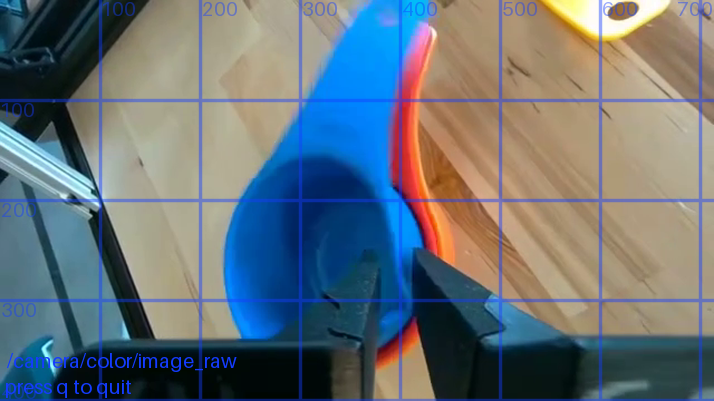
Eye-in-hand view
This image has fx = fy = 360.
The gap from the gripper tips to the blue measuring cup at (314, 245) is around 4.0 cm.
